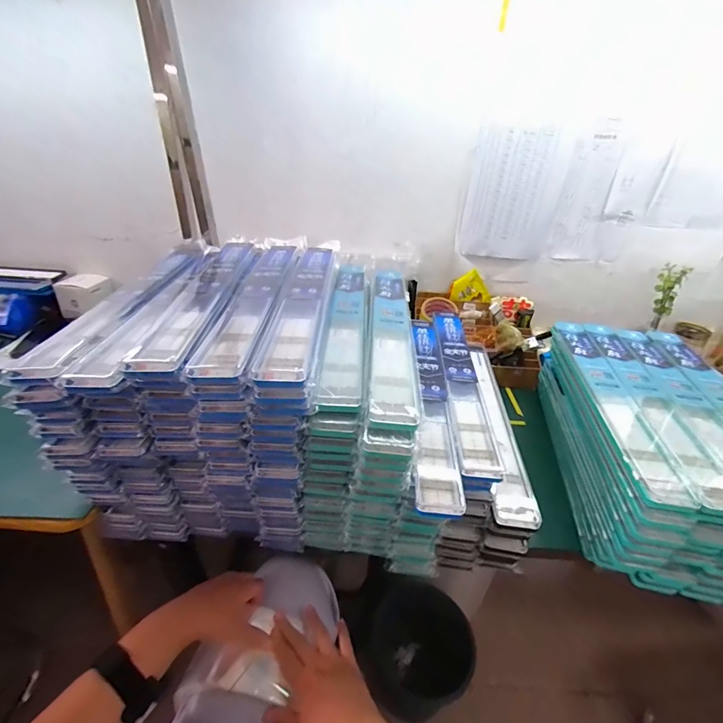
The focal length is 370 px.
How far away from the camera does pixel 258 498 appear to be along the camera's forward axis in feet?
1.574

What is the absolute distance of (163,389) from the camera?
0.399m

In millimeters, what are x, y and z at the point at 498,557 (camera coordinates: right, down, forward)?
(184, 264, 494)

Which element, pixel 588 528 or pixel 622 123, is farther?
pixel 622 123

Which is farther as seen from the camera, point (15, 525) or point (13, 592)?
point (13, 592)

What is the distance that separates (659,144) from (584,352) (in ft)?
1.644

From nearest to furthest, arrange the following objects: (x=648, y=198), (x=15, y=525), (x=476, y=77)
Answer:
(x=15, y=525)
(x=476, y=77)
(x=648, y=198)

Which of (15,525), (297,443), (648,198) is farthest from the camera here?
(648,198)

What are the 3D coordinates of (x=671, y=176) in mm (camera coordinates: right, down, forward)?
(674, -402, 801)

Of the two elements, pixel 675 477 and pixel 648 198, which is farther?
pixel 648 198

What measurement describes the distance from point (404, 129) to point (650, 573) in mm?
873

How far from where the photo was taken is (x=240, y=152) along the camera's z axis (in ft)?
2.461

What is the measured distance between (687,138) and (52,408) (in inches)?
47.06

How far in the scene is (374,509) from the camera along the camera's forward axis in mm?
453

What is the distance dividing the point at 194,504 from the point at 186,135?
66.2 centimetres

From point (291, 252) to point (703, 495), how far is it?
2.330ft

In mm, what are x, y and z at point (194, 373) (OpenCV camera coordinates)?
(-171, 12, 376)

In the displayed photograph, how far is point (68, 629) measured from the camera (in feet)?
3.073

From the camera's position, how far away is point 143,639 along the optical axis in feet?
1.298

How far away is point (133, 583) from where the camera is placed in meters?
0.798

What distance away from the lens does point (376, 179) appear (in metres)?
0.848

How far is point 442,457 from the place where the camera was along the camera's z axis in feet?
1.547

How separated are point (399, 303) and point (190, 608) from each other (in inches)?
20.26
